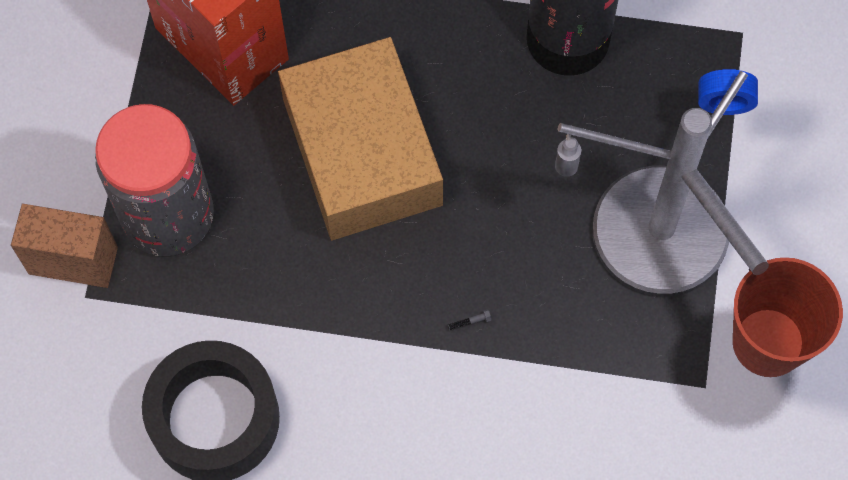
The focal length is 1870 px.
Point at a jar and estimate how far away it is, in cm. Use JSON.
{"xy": [154, 179], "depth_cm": 149.5}
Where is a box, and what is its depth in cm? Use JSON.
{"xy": [361, 138], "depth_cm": 160.6}
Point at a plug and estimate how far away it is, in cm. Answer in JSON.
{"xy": [568, 157], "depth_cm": 147.2}
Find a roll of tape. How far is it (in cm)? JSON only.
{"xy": [719, 88], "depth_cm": 153.0}
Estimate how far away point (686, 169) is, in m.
1.472
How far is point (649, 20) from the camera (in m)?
1.713
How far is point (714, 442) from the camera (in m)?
1.578
